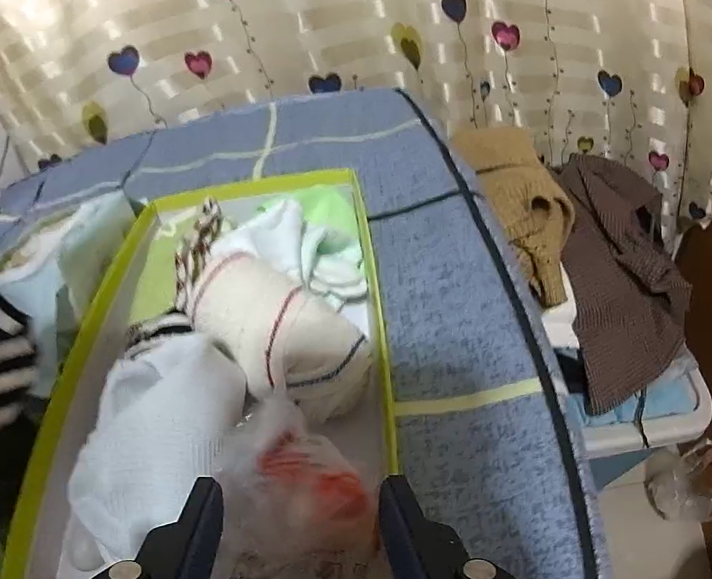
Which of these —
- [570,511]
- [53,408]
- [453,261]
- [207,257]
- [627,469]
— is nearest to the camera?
[570,511]

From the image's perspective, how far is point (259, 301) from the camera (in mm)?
166

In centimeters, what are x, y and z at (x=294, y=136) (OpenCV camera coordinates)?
(-6.1, -16.7, 44.5)

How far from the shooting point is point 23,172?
0.576 m

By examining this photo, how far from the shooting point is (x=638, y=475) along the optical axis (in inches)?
30.57

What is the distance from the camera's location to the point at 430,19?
1.699 feet

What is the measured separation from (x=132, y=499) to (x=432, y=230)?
0.228 m

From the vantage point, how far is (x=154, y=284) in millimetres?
221

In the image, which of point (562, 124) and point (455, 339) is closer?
point (455, 339)

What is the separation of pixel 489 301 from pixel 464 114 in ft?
1.641

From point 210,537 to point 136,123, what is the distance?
63.1 centimetres

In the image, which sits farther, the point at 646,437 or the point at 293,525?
the point at 646,437

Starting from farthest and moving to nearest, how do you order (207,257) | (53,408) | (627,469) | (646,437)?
(627,469) > (646,437) > (207,257) > (53,408)

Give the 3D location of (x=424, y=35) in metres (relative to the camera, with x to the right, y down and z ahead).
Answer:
(0.108, -0.368, 0.542)

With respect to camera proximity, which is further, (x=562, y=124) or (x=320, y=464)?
(x=562, y=124)

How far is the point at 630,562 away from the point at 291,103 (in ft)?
3.368

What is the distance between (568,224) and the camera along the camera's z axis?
1.578ft

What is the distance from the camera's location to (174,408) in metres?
0.129

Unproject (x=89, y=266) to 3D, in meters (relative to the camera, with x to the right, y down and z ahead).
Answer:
(-0.154, -0.020, 0.221)

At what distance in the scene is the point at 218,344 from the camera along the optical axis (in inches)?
6.36

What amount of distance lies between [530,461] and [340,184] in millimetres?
215

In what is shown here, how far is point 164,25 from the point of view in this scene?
19.75 inches

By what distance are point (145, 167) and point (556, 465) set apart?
484 millimetres
